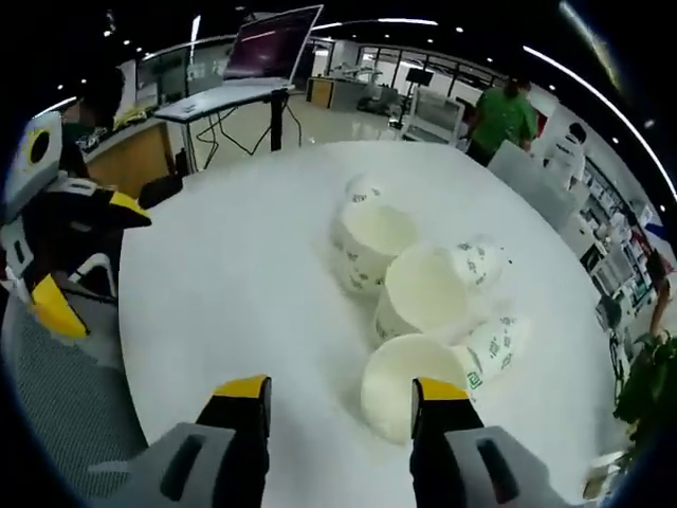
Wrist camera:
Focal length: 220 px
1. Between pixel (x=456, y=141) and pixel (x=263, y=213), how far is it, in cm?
They're about 176 centimeters apart.
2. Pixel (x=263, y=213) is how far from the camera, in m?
Pixel (x=263, y=213) sits about 0.31 meters away.
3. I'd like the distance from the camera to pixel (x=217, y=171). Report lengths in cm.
It's 38 centimeters away.
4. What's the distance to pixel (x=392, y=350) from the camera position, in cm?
About 13 centimeters.
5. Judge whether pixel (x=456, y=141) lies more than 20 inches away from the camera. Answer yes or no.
Yes.
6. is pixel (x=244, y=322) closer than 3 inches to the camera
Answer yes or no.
No.
